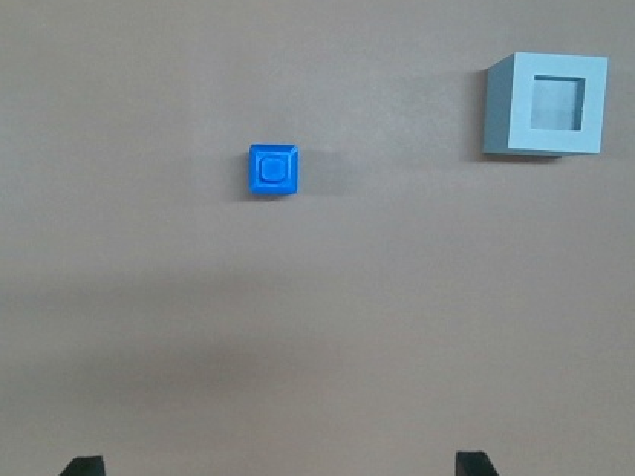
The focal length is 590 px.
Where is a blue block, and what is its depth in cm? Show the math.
Location: (547, 97)
Opposite edges: (485, 101), (603, 109)
Span in pixels = √((603 - 485)² + (109 - 101)²) = 118 px
True span ≈ 11.4 cm
Distance from the camera = focal length × true span / span in pixels = 590 × 11.4 / 118 = 57.0 cm
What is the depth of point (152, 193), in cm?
62.8
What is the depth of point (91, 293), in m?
0.64
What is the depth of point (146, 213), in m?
0.63
